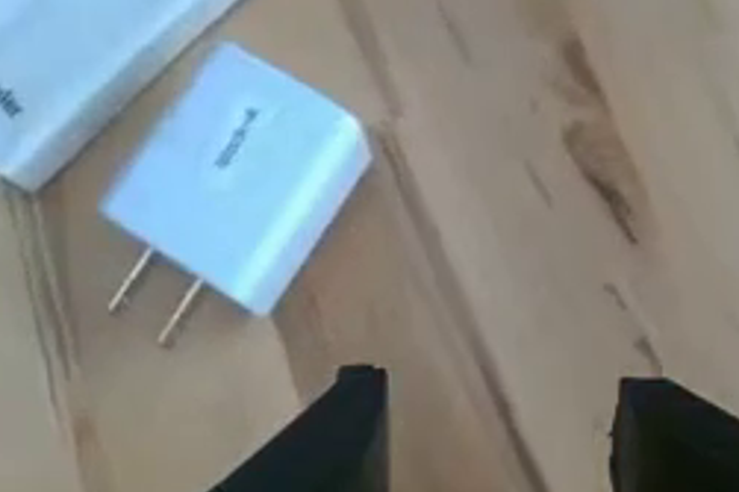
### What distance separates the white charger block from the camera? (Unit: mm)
192 mm.

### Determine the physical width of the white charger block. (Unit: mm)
40 mm.

